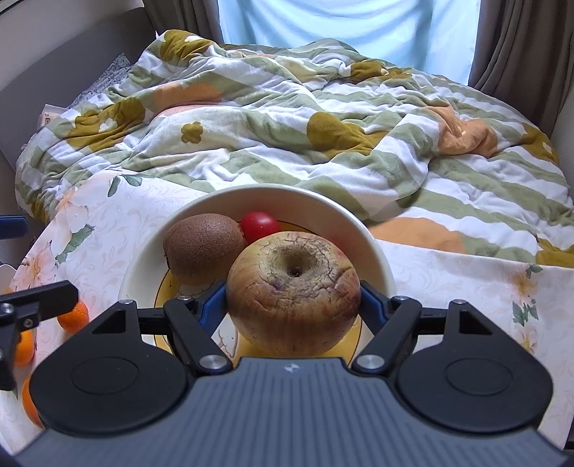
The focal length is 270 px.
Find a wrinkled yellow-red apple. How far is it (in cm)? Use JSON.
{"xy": [293, 287], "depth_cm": 10.6}
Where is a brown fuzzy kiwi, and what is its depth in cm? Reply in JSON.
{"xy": [203, 244], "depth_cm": 18.3}
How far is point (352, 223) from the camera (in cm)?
19.2
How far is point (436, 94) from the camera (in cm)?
67.5
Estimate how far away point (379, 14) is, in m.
0.905
